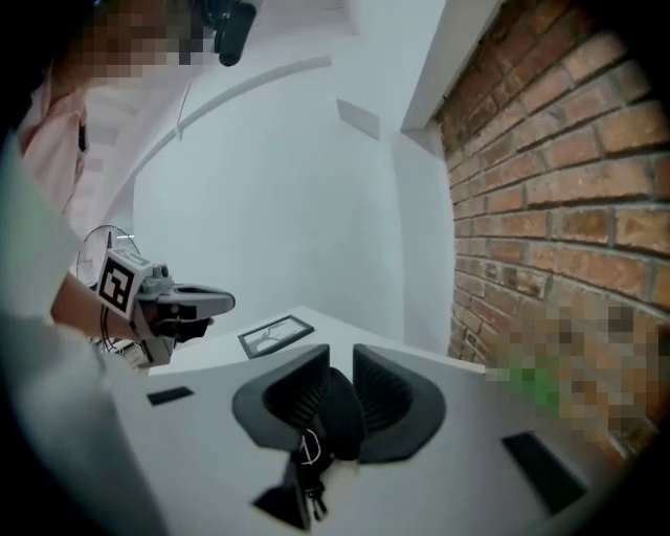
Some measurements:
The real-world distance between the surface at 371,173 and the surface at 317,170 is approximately 0.25 m.
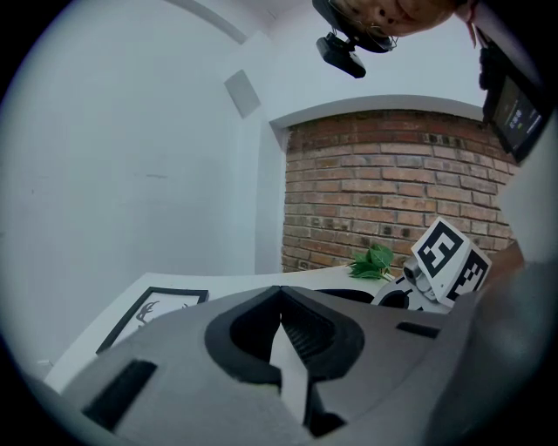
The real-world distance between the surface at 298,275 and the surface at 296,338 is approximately 0.33 m.
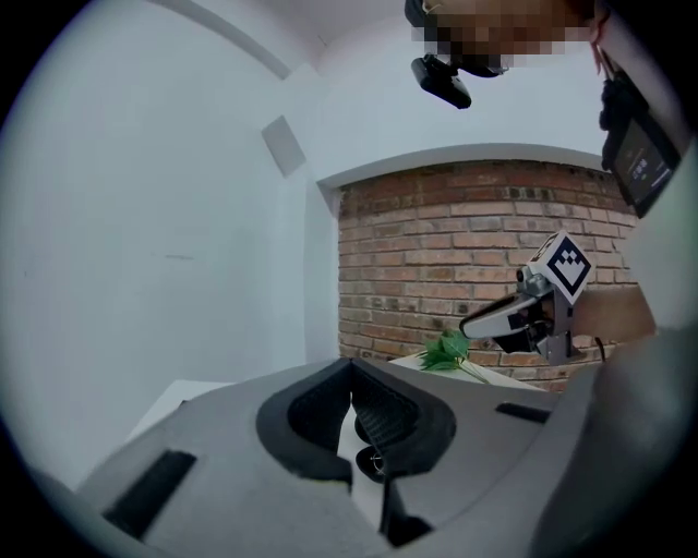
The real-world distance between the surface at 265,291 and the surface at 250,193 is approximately 0.39 m.
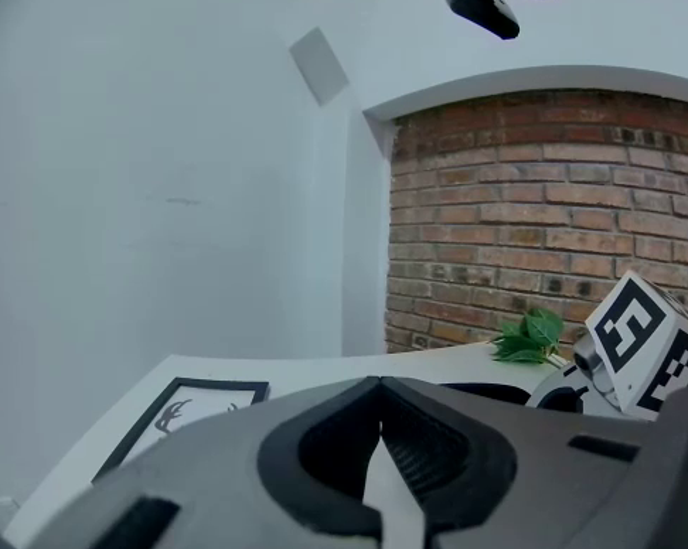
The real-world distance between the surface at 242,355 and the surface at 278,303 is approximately 0.18 m.
